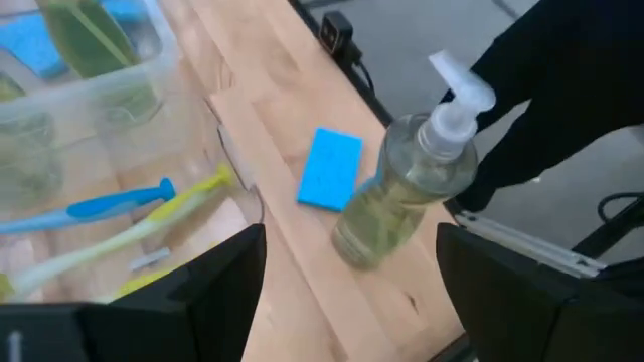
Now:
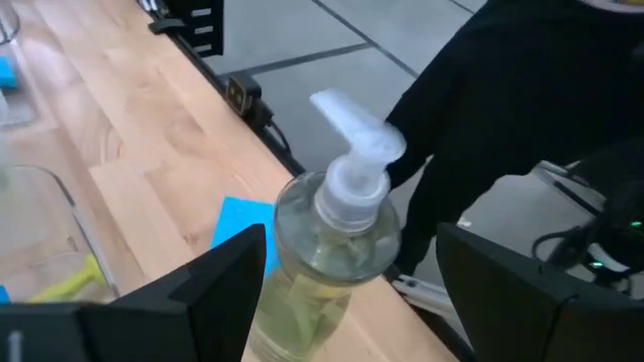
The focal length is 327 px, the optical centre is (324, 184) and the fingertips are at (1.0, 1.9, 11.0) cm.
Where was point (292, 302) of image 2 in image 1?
[379, 213]
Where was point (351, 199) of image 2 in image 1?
[446, 135]
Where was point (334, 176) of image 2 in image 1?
[437, 118]
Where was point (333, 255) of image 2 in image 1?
[423, 175]
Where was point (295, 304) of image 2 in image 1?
[381, 214]
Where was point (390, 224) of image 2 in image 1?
[471, 160]
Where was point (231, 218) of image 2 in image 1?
[323, 146]
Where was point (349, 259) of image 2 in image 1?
[435, 180]
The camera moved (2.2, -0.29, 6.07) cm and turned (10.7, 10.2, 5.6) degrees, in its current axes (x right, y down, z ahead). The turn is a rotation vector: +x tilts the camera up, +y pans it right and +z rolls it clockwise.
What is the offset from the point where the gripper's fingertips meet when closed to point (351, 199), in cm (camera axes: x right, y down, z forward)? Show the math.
Same point in image 1: (446, 135)
Lens distortion: small
Without the rotation = (446, 135) rotated by (-10.7, -10.2, -5.6) degrees = (380, 189)
Shift in x = 380 - 351 = 29 px
Pixels from centre = 380 - 324 = 56 px
Depth = (focal length * move right - pixels from centre * move ahead) / shift = (327 * 2.2 - 56 * 6.07) / 29 = (719.4 - 339.92) / 29 = 379.48 / 29 = 13.1 cm
Right of the camera = (x - centre x) * depth / focal length = (351 - 324) * 13.1 / 327 = 1.1 cm
Down from the camera = (y - centre y) * depth / focal length = (199 - 184) * 13.1 / 327 = 0.6 cm
Offset = (right, down, depth) - fingertips = (1.1, 0.6, 13.1) - (1.0, 1.9, 11.0) = (0.1, -1.3, 2.1) cm
Between the fingers? no
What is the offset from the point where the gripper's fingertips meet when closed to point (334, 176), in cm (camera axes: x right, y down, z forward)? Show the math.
Same point in image 1: (437, 118)
Lens distortion: small
Without the rotation = (437, 118) rotated by (-10.7, -10.2, -5.6) degrees = (370, 174)
Shift in x = 370 - 334 = 36 px
Pixels from centre = 370 - 324 = 46 px
Depth = (focal length * move right - pixels from centre * move ahead) / shift = (327 * 2.2 - 46 * 6.07) / 36 = (719.4 - 279.22) / 36 = 440.18 / 36 = 12.2 cm
Right of the camera = (x - centre x) * depth / focal length = (334 - 324) * 12.2 / 327 = 0.4 cm
Down from the camera = (y - centre y) * depth / focal length = (176 - 184) * 12.2 / 327 = -0.3 cm
Offset = (right, down, depth) - fingertips = (0.4, -0.3, 12.2) - (1.0, 1.9, 11.0) = (-0.6, -2.2, 1.2) cm
Between the fingers? no
